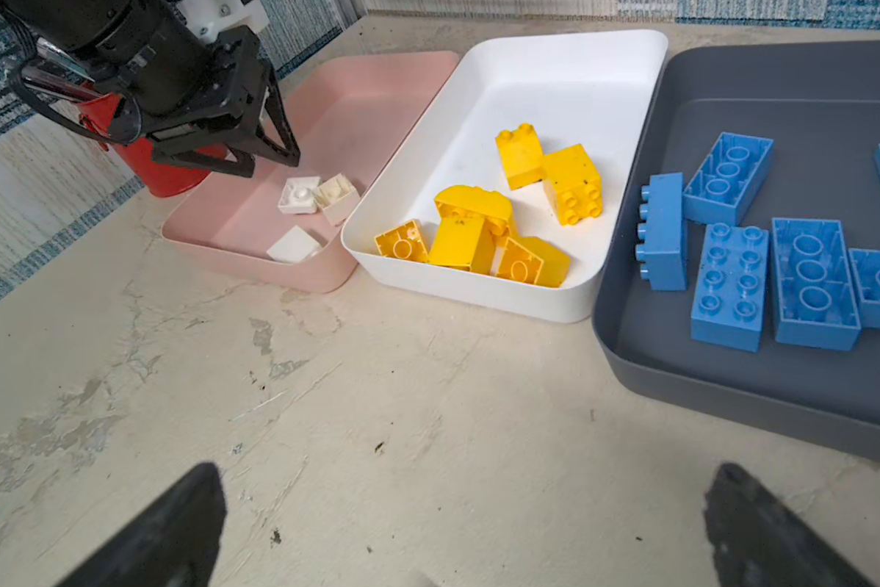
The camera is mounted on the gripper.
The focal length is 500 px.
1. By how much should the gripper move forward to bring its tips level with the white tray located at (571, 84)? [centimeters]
Approx. 41.5 cm.
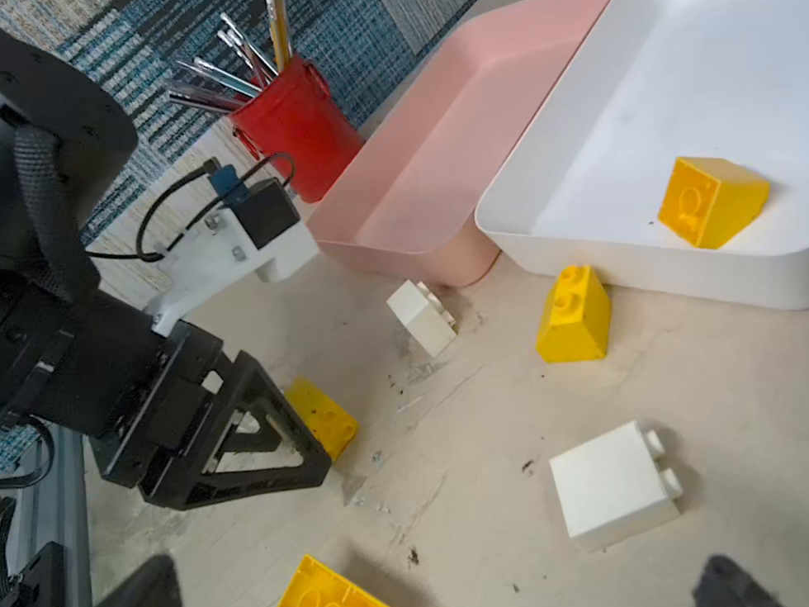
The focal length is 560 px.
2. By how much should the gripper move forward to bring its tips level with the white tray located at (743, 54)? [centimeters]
Approx. 29.7 cm.
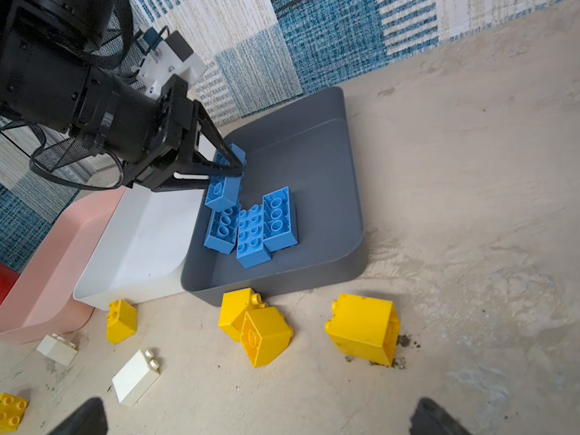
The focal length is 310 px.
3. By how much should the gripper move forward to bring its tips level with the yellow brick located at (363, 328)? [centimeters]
Approx. 10.2 cm.
